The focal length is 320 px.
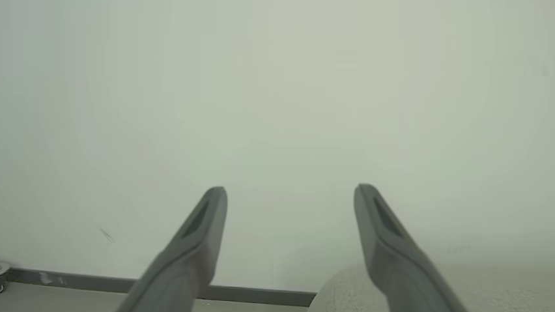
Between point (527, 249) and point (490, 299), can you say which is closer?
point (490, 299)

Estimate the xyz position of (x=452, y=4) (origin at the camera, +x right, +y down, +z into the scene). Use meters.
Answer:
(0.290, -0.249, 0.578)

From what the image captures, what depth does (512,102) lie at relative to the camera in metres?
0.62

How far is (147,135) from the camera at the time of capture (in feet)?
2.34

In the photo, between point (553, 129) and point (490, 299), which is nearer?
point (490, 299)

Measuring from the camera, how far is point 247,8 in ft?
2.02

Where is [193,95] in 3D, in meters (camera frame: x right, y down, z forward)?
(-0.168, -0.119, 0.677)

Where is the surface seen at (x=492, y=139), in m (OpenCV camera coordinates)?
(0.423, -0.033, 0.646)

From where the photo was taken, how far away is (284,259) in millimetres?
800

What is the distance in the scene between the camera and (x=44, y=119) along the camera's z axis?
0.72 metres

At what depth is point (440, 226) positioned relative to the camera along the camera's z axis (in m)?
0.73

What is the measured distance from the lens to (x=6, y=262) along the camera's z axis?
0.87 meters

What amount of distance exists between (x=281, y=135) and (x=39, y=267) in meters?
0.80

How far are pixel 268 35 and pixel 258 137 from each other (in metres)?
0.19

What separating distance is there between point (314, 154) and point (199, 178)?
268mm

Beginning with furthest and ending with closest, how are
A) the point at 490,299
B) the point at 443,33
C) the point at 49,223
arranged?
the point at 49,223
the point at 443,33
the point at 490,299

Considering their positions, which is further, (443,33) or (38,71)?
(38,71)

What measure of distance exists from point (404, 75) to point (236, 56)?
313 mm

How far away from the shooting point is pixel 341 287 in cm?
44.1

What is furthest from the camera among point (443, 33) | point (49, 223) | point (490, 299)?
point (49, 223)

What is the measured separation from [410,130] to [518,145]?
21.5 cm

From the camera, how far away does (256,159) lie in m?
0.71

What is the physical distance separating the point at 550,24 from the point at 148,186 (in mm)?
834
